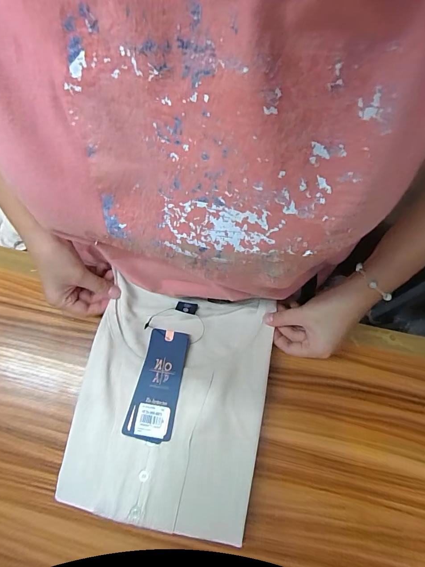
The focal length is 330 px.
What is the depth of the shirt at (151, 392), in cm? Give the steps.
Endpoints: (195, 299), (149, 530)
True size ≈ 27.1 cm
Size in pixels = √((195 − 149)² + (530 − 299)²) = 236 px
Depth = focal length × true size / size in pixels = 330 × 27.1 / 236 = 37.9 cm
